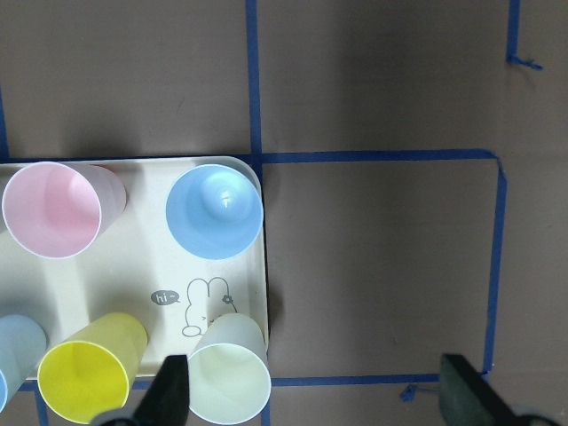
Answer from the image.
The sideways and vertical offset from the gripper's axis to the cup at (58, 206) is 217 mm to the left and 41 mm up.
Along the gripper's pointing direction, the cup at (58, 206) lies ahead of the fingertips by 209 mm.
